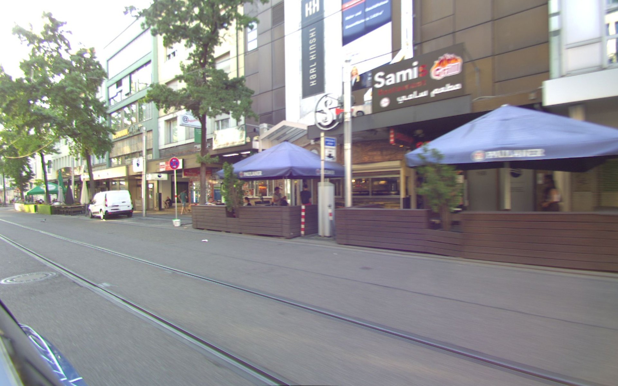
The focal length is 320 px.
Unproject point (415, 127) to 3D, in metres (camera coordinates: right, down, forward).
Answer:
(3.94, -2.21, 11.38)

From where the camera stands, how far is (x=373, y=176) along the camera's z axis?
544 inches

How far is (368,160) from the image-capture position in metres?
13.4

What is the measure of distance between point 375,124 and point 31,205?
4396cm

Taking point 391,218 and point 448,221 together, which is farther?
point 391,218

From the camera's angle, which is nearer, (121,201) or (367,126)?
(367,126)

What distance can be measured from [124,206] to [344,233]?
1706 cm

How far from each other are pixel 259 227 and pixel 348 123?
4.58m

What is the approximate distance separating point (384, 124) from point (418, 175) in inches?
152

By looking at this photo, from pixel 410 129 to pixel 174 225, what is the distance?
1107cm

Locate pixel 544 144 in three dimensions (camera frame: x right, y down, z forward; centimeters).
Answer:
(454, -87, 608)

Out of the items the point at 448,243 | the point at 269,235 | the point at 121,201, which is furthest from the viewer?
the point at 121,201

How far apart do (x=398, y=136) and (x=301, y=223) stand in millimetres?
4509

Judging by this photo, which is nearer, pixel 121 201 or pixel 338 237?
pixel 338 237

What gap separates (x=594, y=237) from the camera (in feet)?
17.9

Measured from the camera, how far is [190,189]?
23.9m

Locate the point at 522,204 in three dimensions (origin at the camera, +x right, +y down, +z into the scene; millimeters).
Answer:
(7396, 411, 10873)

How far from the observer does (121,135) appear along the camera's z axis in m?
31.4

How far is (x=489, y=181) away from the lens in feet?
37.5

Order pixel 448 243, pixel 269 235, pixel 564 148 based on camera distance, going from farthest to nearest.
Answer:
pixel 269 235, pixel 448 243, pixel 564 148

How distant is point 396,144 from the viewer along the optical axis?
42.6ft

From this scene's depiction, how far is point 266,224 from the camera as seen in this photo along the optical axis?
1074cm

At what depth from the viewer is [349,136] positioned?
12563 mm
